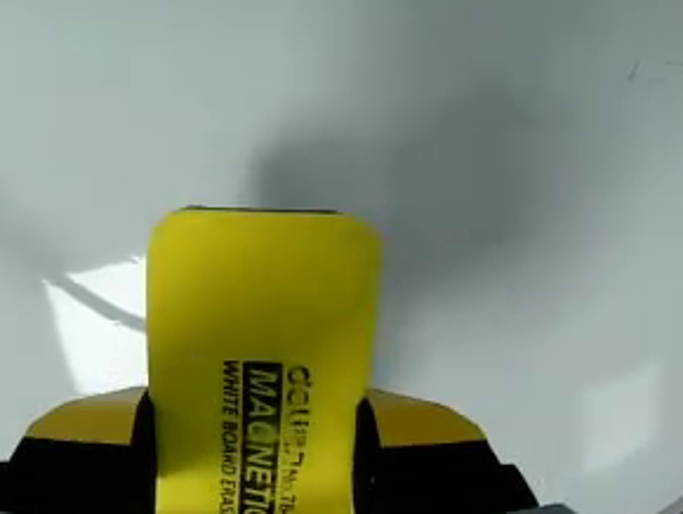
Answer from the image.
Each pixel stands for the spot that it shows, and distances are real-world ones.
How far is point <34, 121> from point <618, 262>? I'd say 25.3 centimeters.
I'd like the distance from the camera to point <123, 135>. Estimated at 16.4 centimeters.
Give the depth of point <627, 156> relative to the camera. Around 19.4 centimeters.
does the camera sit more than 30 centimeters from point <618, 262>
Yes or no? No
